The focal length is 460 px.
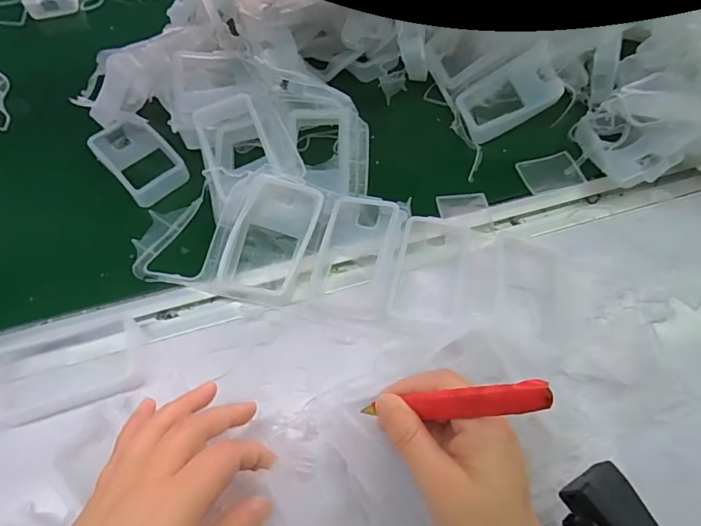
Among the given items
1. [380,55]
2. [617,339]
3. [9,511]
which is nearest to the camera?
[9,511]

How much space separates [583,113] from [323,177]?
0.265 m

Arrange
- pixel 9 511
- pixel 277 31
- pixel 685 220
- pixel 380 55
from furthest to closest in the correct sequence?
pixel 380 55 > pixel 277 31 > pixel 685 220 > pixel 9 511

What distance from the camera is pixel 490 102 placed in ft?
1.510

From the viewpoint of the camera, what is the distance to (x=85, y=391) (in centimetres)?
33.1

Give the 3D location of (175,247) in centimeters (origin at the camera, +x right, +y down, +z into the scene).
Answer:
(-15.0, -1.3, 40.3)

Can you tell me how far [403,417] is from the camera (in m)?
0.254

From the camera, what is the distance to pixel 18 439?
31.3 cm

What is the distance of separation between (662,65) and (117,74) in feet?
1.603

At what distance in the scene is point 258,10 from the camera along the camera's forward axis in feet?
1.424

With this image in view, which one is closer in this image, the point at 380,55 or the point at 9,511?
the point at 9,511

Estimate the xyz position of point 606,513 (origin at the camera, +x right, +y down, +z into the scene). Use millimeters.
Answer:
(131, 127, 231)

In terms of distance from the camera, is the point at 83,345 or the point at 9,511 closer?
the point at 9,511

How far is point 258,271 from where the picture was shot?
1.222 feet

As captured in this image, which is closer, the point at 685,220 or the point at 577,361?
the point at 577,361

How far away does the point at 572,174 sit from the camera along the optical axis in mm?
428

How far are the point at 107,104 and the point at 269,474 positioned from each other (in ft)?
1.188

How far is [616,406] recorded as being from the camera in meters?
0.317

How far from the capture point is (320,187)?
0.398 m

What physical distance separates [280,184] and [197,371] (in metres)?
0.155

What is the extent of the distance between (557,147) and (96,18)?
0.588 metres

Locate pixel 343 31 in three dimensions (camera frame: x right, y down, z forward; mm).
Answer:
(-7, -236, 472)

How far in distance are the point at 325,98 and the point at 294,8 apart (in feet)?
0.323
